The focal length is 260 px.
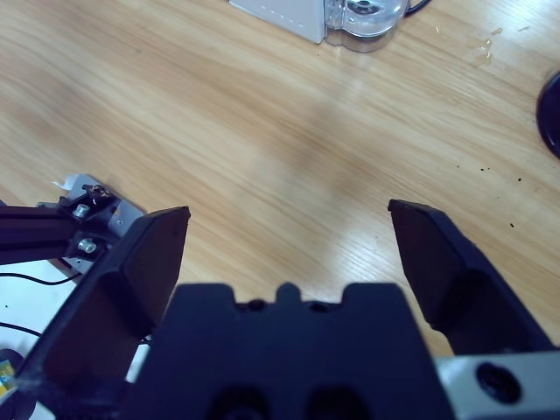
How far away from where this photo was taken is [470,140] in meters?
0.266

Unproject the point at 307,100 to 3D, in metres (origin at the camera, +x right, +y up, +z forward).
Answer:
(0.023, 0.137, 0.292)

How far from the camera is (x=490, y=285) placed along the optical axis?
0.231 feet

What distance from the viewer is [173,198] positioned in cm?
31.7

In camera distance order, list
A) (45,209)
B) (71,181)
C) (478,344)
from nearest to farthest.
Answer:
1. (478,344)
2. (45,209)
3. (71,181)

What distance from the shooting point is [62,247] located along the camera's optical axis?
276 mm

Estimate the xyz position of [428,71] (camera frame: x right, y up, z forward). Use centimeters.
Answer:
(14.9, 15.9, 27.2)

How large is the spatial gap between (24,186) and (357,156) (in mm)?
451

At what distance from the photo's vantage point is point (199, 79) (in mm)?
313

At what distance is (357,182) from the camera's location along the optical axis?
283 mm

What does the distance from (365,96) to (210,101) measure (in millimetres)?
179

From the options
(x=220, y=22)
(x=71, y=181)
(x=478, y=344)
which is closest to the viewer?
(x=478, y=344)

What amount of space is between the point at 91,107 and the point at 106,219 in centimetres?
15.3

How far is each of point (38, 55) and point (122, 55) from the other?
0.481ft

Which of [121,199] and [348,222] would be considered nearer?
[348,222]

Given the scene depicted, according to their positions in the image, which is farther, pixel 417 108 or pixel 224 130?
pixel 224 130

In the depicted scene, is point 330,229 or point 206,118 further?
point 206,118

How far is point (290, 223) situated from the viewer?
0.294m

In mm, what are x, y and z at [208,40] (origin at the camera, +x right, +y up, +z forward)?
(-95, 219, 311)

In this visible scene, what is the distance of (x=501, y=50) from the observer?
0.852ft

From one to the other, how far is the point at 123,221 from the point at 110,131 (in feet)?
0.392

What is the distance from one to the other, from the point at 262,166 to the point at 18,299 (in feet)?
1.300

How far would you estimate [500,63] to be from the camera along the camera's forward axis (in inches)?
10.25
